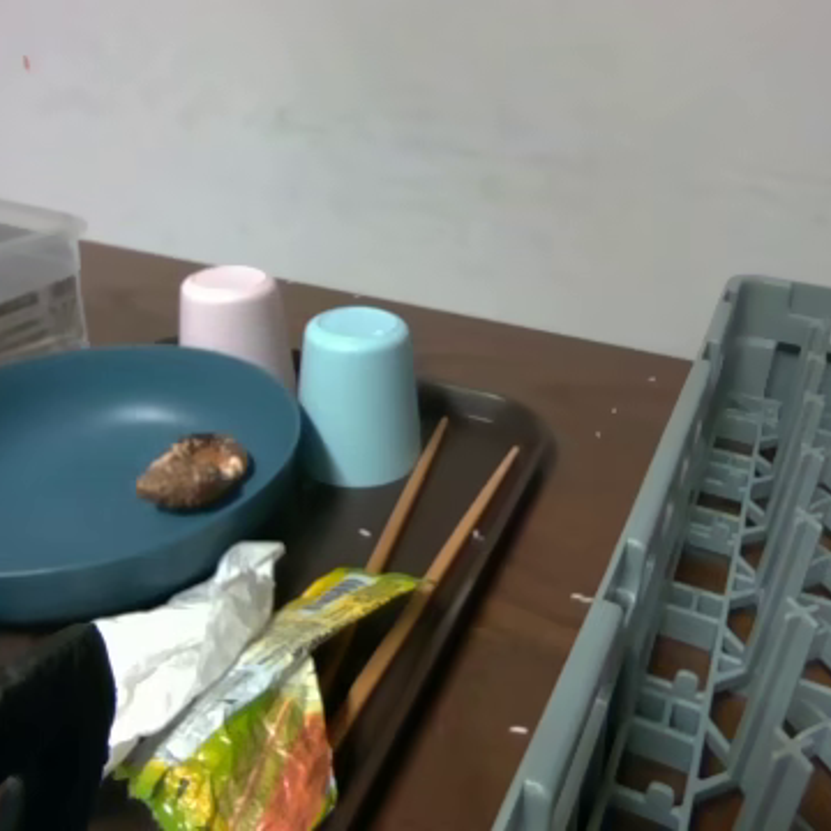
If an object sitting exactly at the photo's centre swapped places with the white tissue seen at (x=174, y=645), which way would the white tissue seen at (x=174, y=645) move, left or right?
Right.

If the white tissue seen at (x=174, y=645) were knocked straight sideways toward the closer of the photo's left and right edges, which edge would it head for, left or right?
Left.

